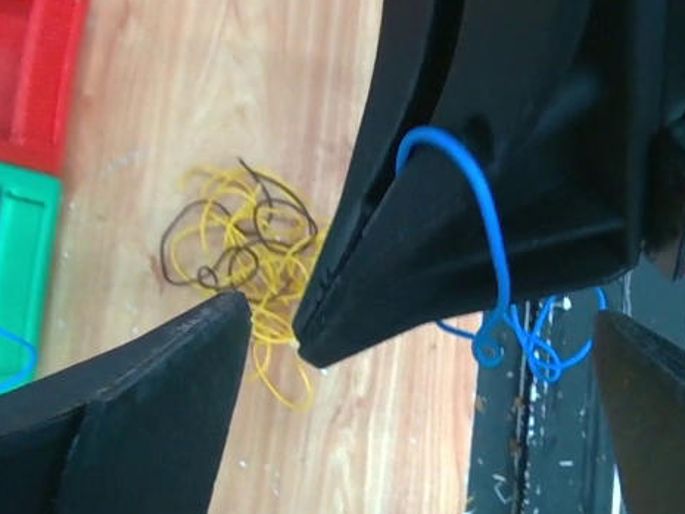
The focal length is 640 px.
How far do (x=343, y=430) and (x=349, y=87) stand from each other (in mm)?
219

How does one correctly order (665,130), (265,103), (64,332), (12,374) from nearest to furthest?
1. (665,130)
2. (12,374)
3. (64,332)
4. (265,103)

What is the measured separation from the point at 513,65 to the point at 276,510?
0.36m

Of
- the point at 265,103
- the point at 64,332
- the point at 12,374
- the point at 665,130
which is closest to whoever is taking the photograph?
the point at 665,130

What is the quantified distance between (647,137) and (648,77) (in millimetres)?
15

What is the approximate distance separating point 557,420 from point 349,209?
33.5 centimetres

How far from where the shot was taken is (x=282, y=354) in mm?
397

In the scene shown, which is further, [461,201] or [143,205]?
[143,205]

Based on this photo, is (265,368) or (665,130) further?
(265,368)

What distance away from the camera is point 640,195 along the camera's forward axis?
11.0 centimetres

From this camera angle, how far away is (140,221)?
397mm

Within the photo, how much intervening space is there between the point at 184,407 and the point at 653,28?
0.10 meters

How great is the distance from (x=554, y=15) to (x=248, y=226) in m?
0.34

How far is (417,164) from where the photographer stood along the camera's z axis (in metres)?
0.11

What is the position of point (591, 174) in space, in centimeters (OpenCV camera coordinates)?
(5.0, -1.6, 12.2)

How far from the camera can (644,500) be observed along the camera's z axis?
107 millimetres

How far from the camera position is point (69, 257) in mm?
391

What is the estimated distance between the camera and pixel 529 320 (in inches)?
16.51

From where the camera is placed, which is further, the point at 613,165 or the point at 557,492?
the point at 557,492

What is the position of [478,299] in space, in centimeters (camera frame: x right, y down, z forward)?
(3.2, 1.0, 14.7)

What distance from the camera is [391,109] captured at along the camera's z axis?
11.5 centimetres

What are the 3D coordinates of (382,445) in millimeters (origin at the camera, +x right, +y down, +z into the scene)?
(26, 116, 397)

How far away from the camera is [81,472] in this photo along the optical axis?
0.08 m
